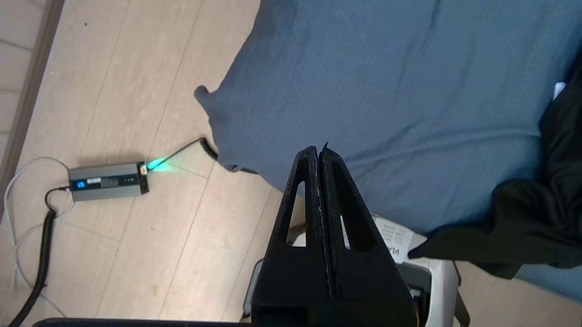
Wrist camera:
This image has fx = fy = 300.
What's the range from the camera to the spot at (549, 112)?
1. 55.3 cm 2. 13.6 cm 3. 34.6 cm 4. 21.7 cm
3
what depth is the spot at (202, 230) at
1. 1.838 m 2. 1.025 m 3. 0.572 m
2
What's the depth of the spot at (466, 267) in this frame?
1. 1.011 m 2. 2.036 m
1
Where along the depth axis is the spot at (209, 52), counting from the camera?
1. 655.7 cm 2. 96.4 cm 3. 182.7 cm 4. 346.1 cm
2
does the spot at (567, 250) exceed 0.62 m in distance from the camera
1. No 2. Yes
1
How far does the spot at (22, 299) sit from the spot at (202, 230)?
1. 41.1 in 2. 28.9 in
2
